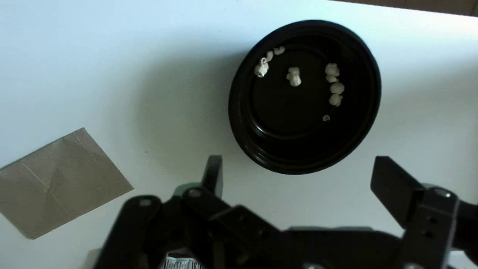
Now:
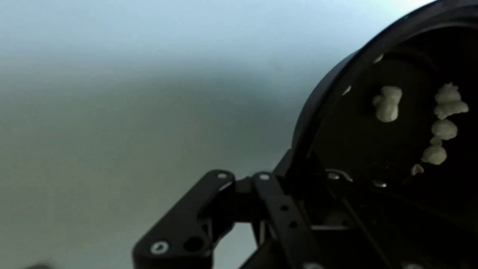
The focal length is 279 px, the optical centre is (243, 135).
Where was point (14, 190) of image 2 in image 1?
[201, 167]
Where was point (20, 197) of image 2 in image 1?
[203, 170]
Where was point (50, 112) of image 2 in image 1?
[217, 128]
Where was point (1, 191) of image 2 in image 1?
[196, 168]
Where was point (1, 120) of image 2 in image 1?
[197, 134]
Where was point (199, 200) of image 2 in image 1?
on the gripper
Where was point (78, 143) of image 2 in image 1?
[228, 142]
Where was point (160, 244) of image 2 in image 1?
on the gripper
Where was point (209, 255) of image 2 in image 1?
on the gripper
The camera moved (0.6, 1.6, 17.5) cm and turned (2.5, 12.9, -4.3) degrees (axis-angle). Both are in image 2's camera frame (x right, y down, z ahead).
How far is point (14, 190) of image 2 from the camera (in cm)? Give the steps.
Match in image 1: (201, 167)
Lens distortion: small
With the camera's turn undone = (201, 167) rotated by (-2.5, -12.9, 4.3) degrees = (130, 176)
Parallax in x = 130 - 14 = 116 px
Pixels from centre = 130 - 243 = -113 px
Depth = (focal length * move right - pixels from centre * move ahead) / parallax = (279 * 0.6 - (-113) * 17.5) / 116 = (167.4 - (-1977.5)) / 116 = 2144.9 / 116 = 18.5 cm
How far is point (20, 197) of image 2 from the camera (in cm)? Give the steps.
Match in image 1: (203, 170)
Lens distortion: small
With the camera's turn undone = (203, 170) rotated by (-2.5, -12.9, 4.3) degrees = (132, 179)
Parallax in x = 132 - 20 = 112 px
Pixels from centre = 132 - 243 = -111 px
Depth = (focal length * move right - pixels from centre * move ahead) / parallax = (279 * 0.6 - (-111) * 17.5) / 112 = (167.4 - (-1942.5)) / 112 = 2109.9 / 112 = 18.8 cm
